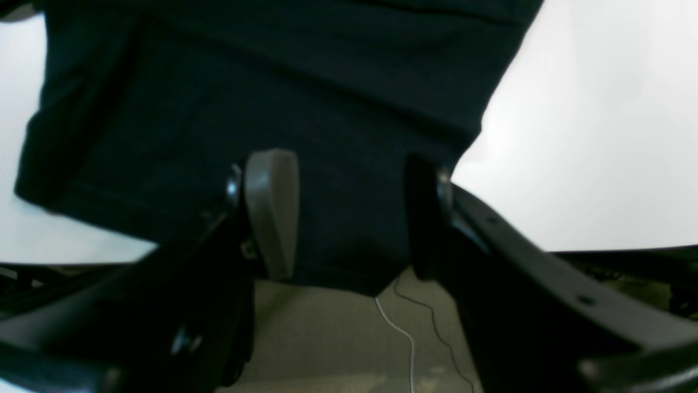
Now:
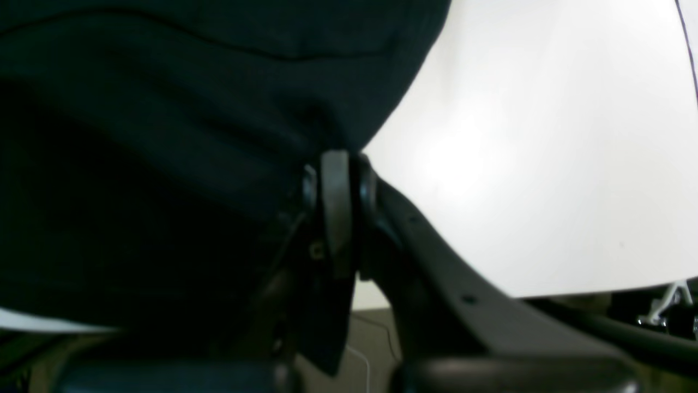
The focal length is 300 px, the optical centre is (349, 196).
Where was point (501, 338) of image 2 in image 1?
on the gripper
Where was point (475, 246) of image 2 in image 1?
[597, 197]
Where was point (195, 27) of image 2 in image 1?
out of view
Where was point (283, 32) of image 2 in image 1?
out of view
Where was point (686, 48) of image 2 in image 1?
out of view
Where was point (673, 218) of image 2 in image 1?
out of view
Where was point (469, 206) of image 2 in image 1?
[591, 157]
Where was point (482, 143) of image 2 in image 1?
[604, 95]
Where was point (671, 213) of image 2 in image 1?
out of view
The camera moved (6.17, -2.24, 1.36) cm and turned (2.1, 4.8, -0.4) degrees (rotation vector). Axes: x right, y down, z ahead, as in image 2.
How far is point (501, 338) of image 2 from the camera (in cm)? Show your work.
Same point in image 1: it moves with the camera, so can't triangulate
Depth ~ 4.7 cm
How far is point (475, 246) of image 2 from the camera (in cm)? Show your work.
Same point in image 1: (597, 197)
Lens distortion: small
Corrected for the turn = (597, 197) rotated by (-2.1, -4.8, 0.4) degrees = (557, 209)
Disparity in x = 557 - 475 = 82 px
Pixels from centre = 557 - 349 = 208 px
Depth = (focal length * move right - pixels from centre * move ahead) / disparity = (300 * 6.17 - 208 * 1.36) / 82 = (1851 - 282.88) / 82 = 1568.12 / 82 = 19.1 cm
